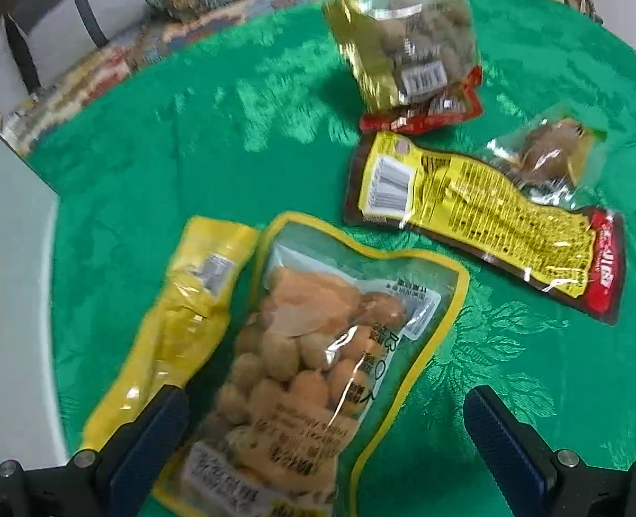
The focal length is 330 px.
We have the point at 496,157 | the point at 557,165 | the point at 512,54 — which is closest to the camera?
the point at 557,165

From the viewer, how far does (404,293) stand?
130mm

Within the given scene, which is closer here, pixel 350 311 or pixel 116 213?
pixel 350 311

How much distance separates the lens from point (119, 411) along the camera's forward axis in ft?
0.39

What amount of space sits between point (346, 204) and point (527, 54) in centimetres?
28.1

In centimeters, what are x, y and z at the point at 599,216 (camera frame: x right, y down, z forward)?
(15.8, -2.9, 13.3)

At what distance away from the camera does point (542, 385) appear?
0.372 feet

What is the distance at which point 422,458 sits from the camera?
0.362ft

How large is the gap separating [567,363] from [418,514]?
0.10 meters

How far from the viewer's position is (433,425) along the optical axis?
11.6 centimetres

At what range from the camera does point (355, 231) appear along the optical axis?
0.16 metres

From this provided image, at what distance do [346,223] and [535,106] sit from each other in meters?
0.19

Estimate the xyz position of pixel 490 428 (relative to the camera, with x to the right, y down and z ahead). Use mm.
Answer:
(54, 51, 81)

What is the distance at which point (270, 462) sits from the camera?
0.10 meters

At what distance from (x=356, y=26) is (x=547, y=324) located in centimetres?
18.1

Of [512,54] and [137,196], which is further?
[512,54]

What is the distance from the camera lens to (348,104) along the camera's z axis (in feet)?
0.69

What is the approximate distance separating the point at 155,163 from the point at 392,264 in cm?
18.7

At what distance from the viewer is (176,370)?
0.413 ft

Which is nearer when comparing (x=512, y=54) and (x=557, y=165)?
(x=557, y=165)

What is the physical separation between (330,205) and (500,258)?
0.09 metres

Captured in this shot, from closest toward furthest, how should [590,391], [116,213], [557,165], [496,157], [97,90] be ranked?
[590,391], [557,165], [496,157], [116,213], [97,90]

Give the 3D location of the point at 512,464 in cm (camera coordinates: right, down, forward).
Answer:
(5.3, 5.4, 6.3)
